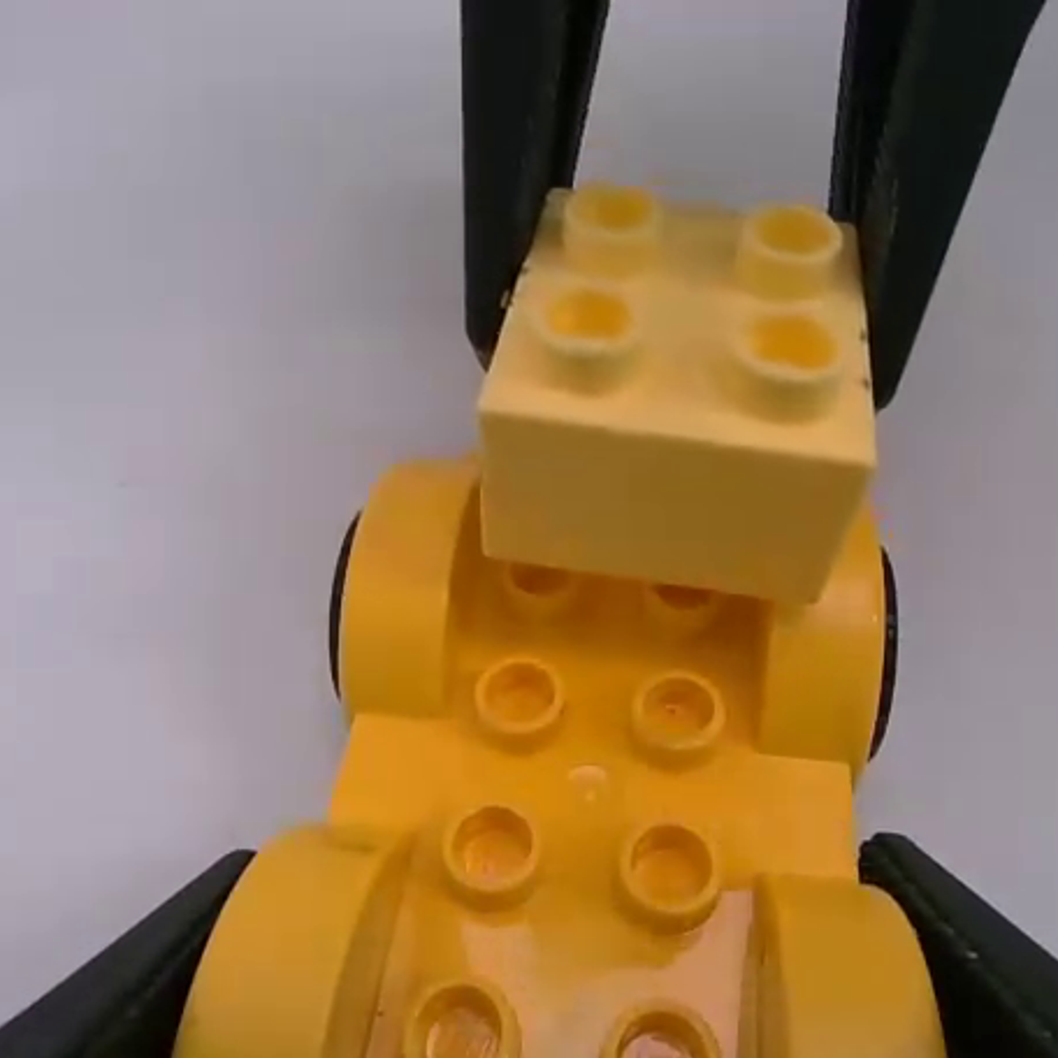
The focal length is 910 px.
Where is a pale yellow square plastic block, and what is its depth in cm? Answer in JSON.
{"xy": [678, 418], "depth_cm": 7.3}
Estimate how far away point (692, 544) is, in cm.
8.1
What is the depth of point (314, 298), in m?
0.17
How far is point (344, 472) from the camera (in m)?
0.15
